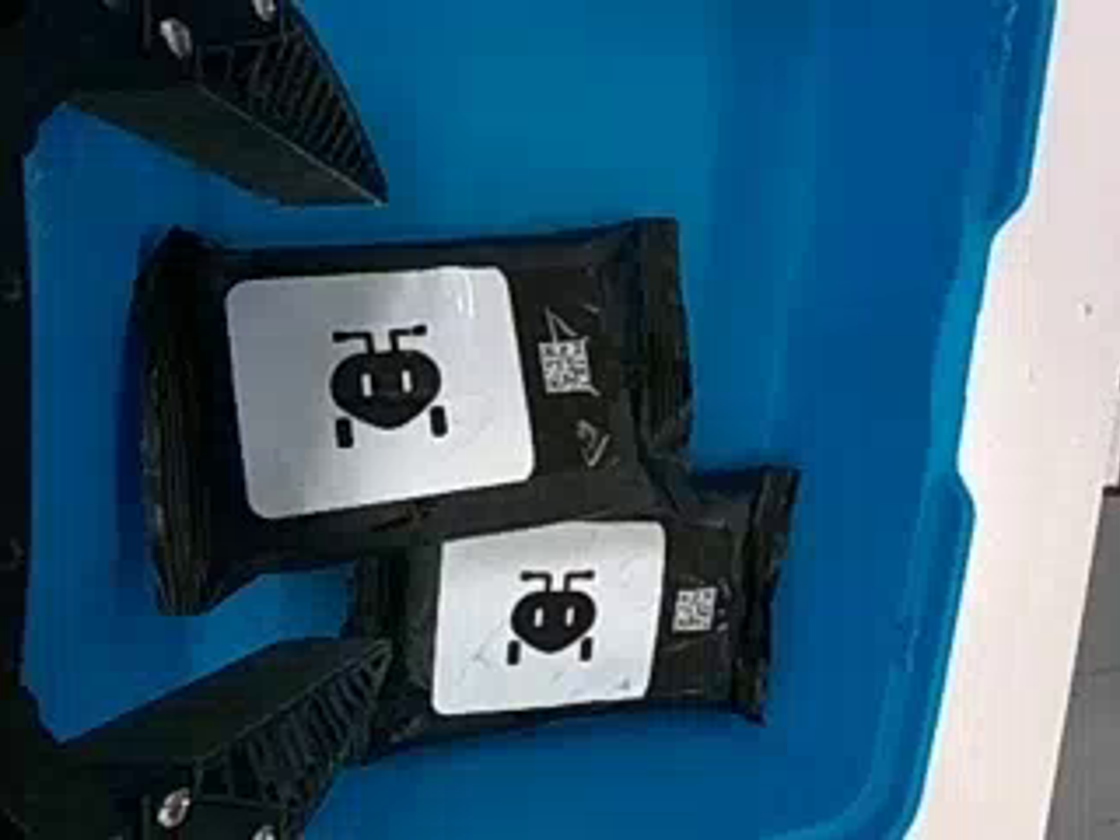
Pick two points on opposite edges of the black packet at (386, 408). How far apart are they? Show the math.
Actual size ≈ 13.9 cm
Endpoints: (143, 426), (688, 387)
Size in pixels = √((688 - 143)² + (426 - 387)²) = 546 px
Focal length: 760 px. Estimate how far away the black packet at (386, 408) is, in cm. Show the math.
Depth = focal length × actual size / size in pixels = 760 × 13.9 / 546 = 19.3 cm
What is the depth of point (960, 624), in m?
0.337
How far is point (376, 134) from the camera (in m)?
0.204
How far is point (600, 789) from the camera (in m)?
0.223
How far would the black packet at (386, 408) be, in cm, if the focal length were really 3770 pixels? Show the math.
Depth = focal length × actual size / size in pixels = 3770 × 13.9 / 546 = 96.0 cm
